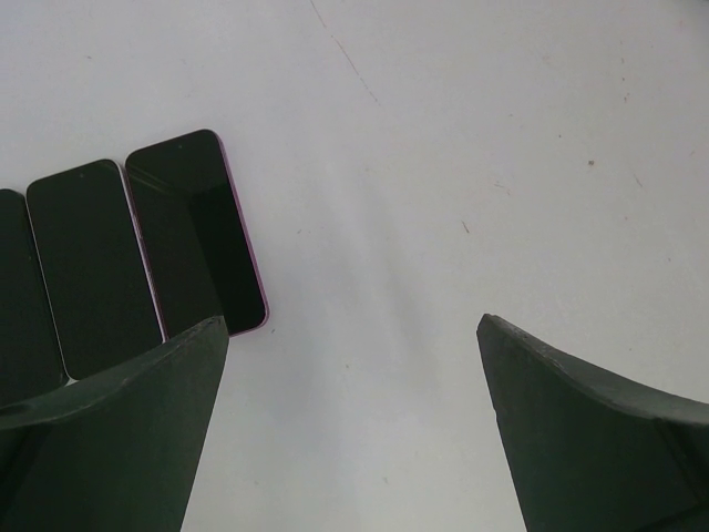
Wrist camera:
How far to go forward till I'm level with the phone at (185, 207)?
approx. 151 mm
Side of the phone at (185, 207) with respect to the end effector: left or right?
left
